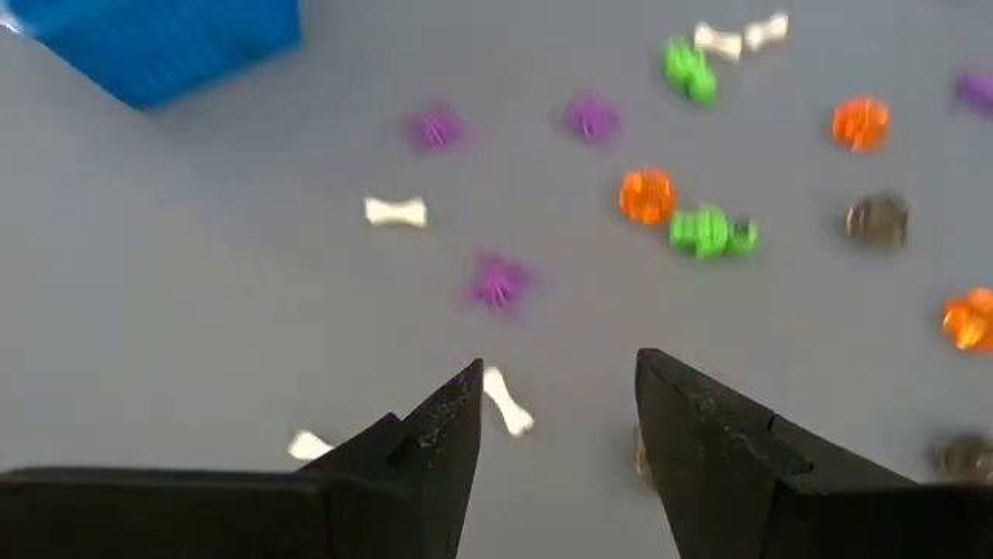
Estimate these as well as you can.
Q: how wide the purple spider at column 505, row 277 is (centimeters)? Return JSON.
A: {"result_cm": 1.9}
Q: what is distance between the purple spider at column 505, row 277 and the green skeleton at column 711, row 235
Report lengths in centimeters. Return JSON.
A: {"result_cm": 8.7}
Q: Estimate the camera's range to the green skeleton at column 711, row 235. Report lengths in centimeters. Return JSON.
A: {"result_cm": 20.6}
Q: Estimate the camera's range to the white bone at column 384, row 211. Report lengths in centimeters. Return JSON.
A: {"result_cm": 21.3}
